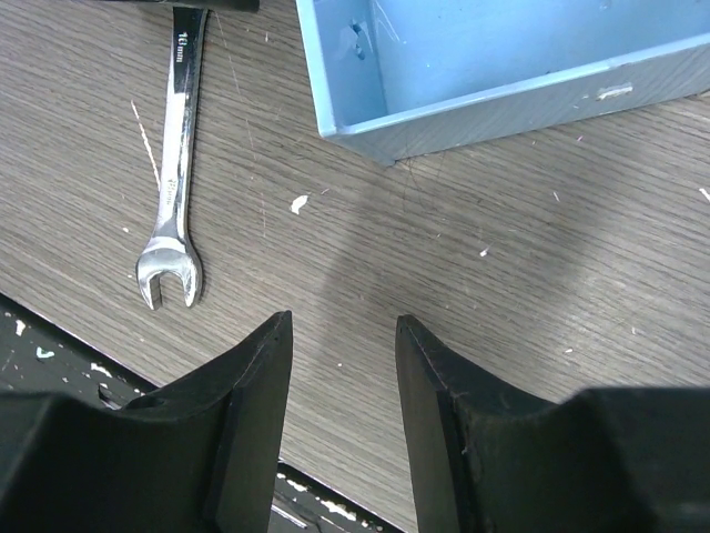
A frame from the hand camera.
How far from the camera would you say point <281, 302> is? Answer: 19.7 cm
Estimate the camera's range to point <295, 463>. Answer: 20.6 cm
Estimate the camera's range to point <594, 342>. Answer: 16.4 cm
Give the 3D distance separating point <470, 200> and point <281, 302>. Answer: 9.3 cm
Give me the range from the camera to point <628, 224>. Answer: 15.6 cm
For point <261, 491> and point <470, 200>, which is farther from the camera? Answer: point <470, 200>
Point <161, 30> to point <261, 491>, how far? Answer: 19.8 cm
